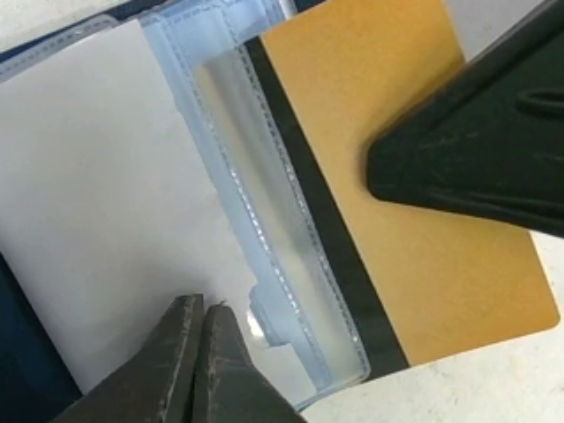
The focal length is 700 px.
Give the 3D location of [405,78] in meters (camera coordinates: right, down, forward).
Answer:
(0.024, -0.026, 0.142)

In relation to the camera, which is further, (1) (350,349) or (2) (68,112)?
(1) (350,349)

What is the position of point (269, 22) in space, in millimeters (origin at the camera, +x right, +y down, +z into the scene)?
(-3, -41, 152)

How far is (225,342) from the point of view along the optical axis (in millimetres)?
115

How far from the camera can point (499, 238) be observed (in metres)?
0.15

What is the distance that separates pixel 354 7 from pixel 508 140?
1.53 inches

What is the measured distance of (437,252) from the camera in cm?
15.3

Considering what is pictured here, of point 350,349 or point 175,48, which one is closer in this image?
point 175,48

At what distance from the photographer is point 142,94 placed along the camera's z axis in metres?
0.14

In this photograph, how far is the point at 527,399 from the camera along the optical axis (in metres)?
0.22

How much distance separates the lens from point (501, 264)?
15.2cm

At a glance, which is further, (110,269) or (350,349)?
(350,349)

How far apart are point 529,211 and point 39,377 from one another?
0.10 m

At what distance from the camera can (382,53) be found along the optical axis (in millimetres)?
141

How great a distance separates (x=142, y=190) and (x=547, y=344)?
5.55 inches

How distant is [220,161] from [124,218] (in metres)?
0.02

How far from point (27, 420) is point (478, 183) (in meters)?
0.10

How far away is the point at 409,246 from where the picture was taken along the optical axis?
0.15 metres

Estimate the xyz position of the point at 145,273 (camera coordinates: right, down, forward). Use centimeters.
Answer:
(-2.9, 1.3, 14.5)

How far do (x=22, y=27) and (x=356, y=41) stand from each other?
0.217ft

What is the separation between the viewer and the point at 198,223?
149mm
